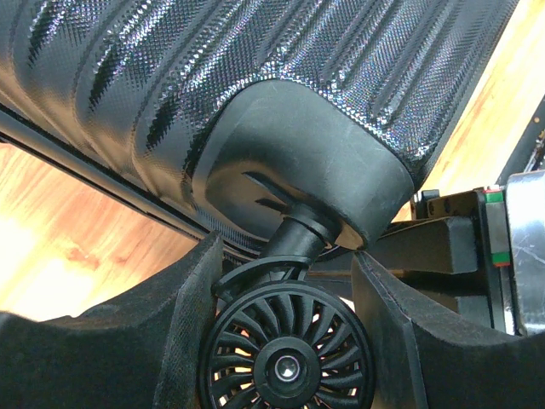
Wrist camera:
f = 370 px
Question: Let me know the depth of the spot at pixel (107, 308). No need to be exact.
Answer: 0.08 meters

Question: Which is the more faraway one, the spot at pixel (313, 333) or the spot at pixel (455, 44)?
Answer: The spot at pixel (455, 44)

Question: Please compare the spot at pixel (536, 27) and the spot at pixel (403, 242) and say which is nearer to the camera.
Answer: The spot at pixel (403, 242)

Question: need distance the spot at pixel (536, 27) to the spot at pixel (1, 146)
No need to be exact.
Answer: 0.57 meters

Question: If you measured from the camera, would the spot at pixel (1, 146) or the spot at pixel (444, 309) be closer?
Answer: The spot at pixel (444, 309)

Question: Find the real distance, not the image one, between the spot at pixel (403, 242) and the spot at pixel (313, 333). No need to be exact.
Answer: 0.08 meters

